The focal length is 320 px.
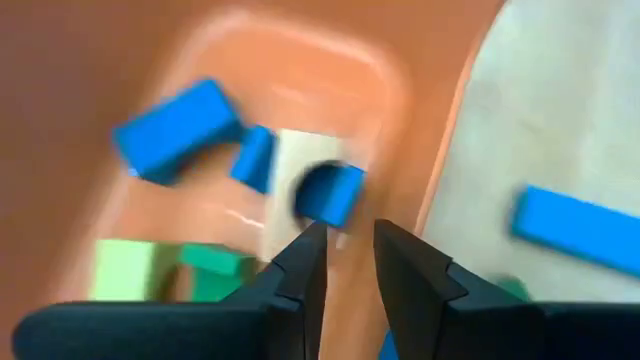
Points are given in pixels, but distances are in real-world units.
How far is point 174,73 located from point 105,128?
55 mm

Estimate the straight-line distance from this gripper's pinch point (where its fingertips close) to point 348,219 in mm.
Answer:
67

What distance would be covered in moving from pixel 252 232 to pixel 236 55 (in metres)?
0.117

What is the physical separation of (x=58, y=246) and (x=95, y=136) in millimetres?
68

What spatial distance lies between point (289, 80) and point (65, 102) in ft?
0.401

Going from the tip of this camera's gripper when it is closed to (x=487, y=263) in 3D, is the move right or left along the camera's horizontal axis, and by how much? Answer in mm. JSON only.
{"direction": "right", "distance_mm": 75}

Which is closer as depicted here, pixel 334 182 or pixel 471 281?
pixel 471 281

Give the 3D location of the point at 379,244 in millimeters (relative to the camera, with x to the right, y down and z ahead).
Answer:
(18, 20, 104)

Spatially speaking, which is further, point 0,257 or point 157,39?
point 157,39

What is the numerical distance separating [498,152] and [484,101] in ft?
0.103

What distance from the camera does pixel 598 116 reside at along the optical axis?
17.5cm

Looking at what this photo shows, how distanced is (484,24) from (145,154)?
172 mm

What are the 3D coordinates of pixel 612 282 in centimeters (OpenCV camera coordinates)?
(14.2, 4.9, 15.7)

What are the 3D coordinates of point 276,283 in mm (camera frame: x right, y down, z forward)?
(-9, 20, 64)

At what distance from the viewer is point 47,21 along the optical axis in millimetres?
152

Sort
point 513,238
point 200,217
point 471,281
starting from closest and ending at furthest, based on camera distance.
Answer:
point 471,281 → point 513,238 → point 200,217

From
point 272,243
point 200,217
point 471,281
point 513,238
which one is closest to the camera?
point 471,281

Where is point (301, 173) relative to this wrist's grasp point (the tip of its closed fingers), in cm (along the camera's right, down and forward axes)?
(-2.0, -2.4, 3.9)

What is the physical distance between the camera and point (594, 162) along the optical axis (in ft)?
0.559

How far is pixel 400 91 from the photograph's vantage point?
0.188m

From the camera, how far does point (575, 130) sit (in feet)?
0.575

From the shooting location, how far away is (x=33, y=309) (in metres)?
0.172

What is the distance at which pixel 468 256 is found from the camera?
16.9 centimetres

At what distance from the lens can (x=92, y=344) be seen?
0.037 metres

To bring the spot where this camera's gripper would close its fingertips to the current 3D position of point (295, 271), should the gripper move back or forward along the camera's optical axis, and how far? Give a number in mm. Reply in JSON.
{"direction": "back", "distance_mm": 40}

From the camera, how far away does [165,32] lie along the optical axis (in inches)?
8.05

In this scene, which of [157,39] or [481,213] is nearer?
[481,213]
